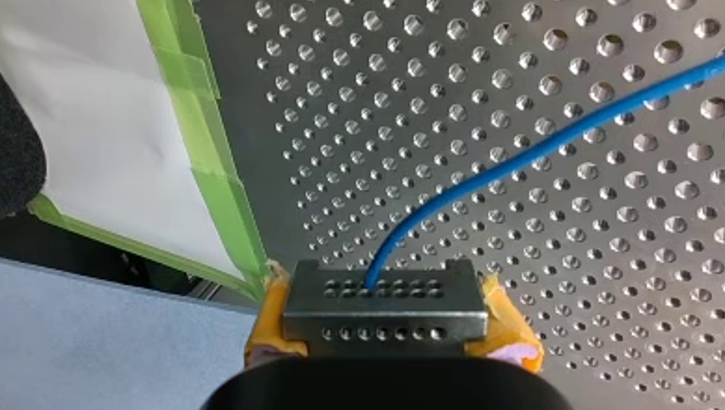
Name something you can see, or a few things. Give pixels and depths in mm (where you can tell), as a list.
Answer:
- perforated counter (498, 54): 235 mm
- blue cable (554, 142)

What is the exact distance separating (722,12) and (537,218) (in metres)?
0.12

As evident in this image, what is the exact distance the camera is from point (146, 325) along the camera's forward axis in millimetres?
548

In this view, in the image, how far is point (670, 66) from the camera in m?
0.21

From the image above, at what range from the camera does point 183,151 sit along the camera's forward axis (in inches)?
15.48

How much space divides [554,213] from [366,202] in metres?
0.11

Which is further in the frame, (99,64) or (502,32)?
(99,64)

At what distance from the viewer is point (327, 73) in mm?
288

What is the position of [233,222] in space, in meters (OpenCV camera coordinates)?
(-0.097, 0.013, 0.424)

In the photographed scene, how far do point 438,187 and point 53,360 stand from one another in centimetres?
56.6

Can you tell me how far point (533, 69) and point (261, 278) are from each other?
0.30m

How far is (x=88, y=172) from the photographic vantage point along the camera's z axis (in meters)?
0.50

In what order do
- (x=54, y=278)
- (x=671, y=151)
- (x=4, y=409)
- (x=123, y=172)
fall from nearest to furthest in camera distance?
(x=671, y=151) → (x=123, y=172) → (x=54, y=278) → (x=4, y=409)

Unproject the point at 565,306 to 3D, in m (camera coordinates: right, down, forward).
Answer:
(0.116, 0.058, 0.317)

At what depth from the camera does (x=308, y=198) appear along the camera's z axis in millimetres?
362

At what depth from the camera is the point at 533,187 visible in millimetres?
271

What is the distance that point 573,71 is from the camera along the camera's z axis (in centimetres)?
22.5

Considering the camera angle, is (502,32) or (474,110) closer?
(502,32)
